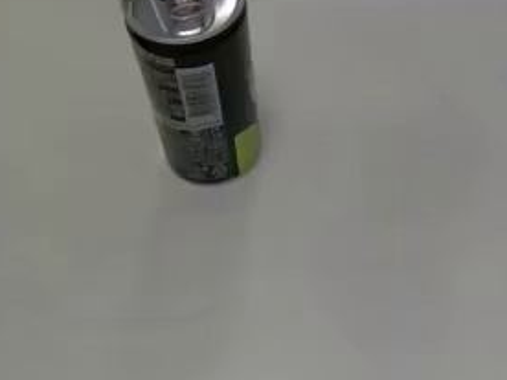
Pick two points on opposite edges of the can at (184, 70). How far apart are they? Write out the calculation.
Real size ≈ 4.8 cm
Opposite edges: (145, 83), (249, 51)
Size in the image = √((249 - 145)² + (83 - 51)²) = 109 px
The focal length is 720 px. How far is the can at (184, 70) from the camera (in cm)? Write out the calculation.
Distance = focal length × real size / size in the image = 720 × 4.8 / 109 = 31.7 cm
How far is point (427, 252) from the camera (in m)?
0.360
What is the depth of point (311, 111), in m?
0.401
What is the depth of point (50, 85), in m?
0.418
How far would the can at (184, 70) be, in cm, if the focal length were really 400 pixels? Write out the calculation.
Distance = focal length × real size / size in the image = 400 × 4.8 / 109 = 17.6 cm
